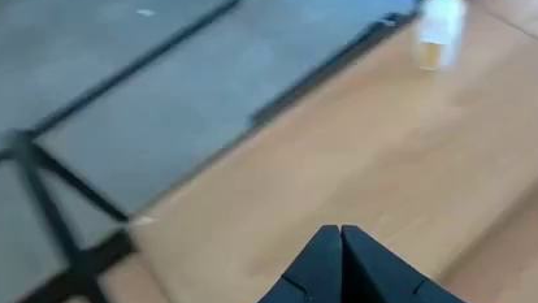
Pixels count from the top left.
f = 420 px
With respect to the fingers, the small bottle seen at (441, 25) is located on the right.
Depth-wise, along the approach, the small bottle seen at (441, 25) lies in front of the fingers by 28.0 cm.
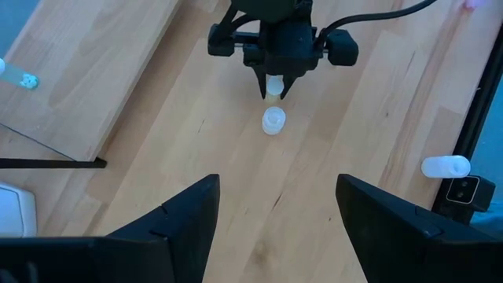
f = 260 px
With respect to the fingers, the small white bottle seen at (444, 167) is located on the right.
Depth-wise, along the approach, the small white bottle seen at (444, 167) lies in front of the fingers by 24.0 cm.
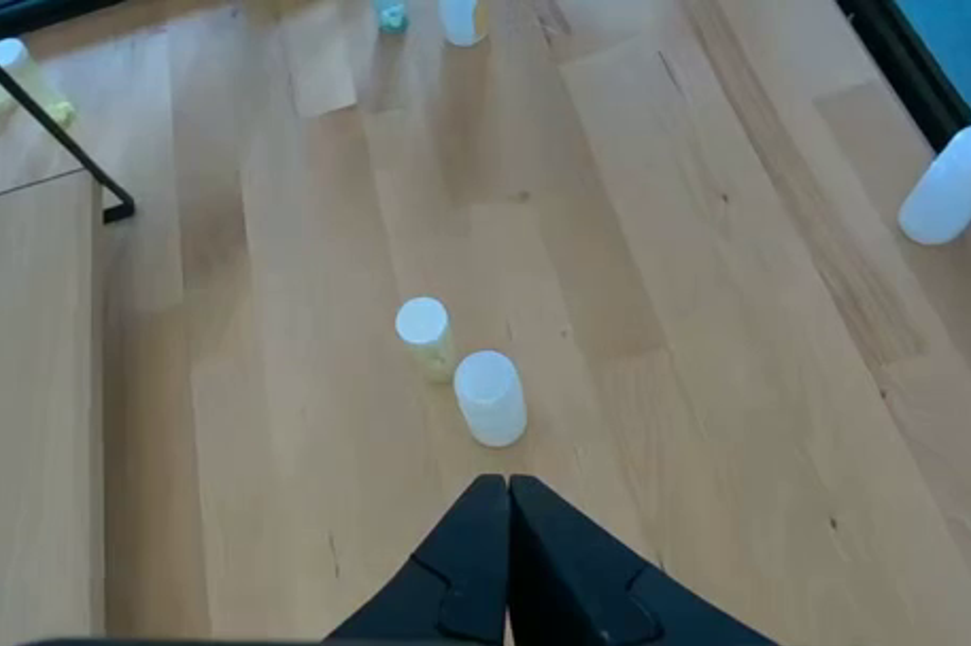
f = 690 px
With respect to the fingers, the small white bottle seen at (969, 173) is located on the right.
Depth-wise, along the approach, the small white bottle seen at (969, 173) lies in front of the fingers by 26.0 cm.
